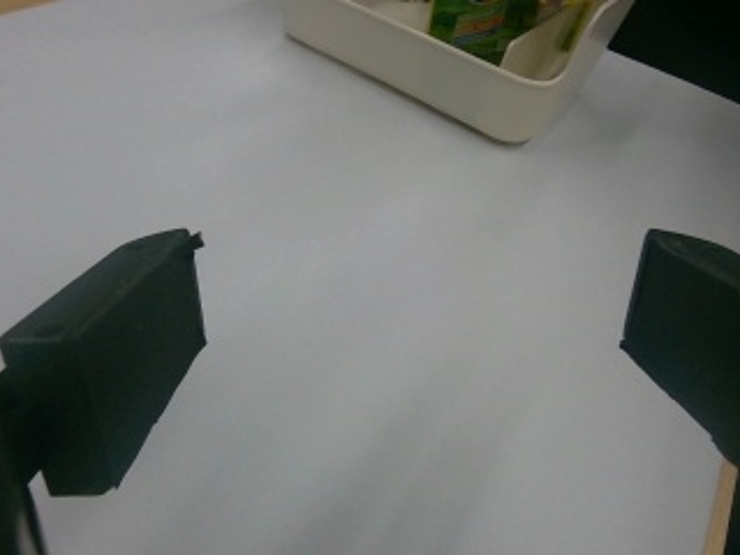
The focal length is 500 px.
Of pixel x=648, y=287 and pixel x=357, y=278, which one is farther from the camera?
[a] pixel x=648, y=287 [b] pixel x=357, y=278
Answer: b
Which has more distance from the camera: pixel x=676, y=526 or the green carton at x=482, y=26?
[a] the green carton at x=482, y=26 [b] pixel x=676, y=526
Answer: a
Is pixel x=641, y=169 nearer to the camera than pixel x=315, y=267, or the other way round?
[a] pixel x=641, y=169 [b] pixel x=315, y=267
Answer: b
In this image, which is closer: pixel x=720, y=394 or pixel x=287, y=95?
[a] pixel x=287, y=95 [b] pixel x=720, y=394
Answer: b
What is the Euclidean distance between the green carton at x=482, y=26 and pixel x=315, y=267?
[a] 31.9 in [b] 15.8 in [c] 7.8 in [d] 3.9 in
Answer: c
